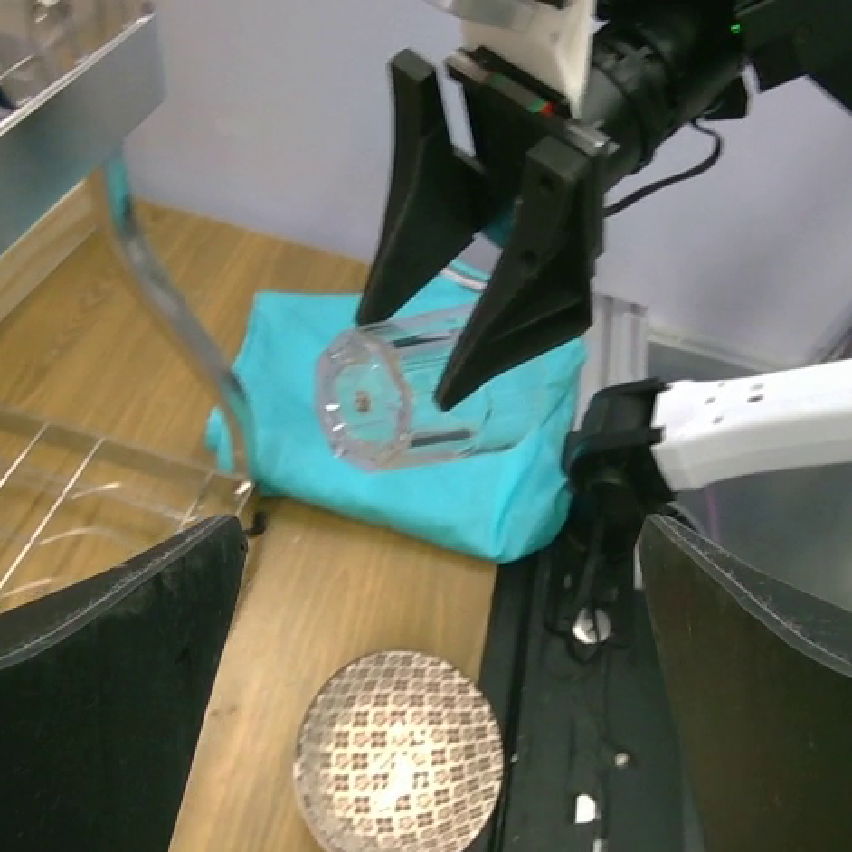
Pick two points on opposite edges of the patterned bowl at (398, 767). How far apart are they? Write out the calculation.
Physical size ≈ 11.6 cm
Opposite edges: (295, 759), (503, 759)
Size in pixels = 503 − 295 = 208 px
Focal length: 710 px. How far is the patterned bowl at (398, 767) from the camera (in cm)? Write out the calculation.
Depth = focal length × physical size ÷ size in pixels = 710 × 11.6 ÷ 208 = 39.6 cm
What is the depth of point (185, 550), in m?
0.122
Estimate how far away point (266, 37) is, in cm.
60.7
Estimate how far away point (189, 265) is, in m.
0.690
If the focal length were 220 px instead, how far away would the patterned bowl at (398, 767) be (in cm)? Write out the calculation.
Depth = focal length × physical size ÷ size in pixels = 220 × 11.6 ÷ 208 = 12.3 cm
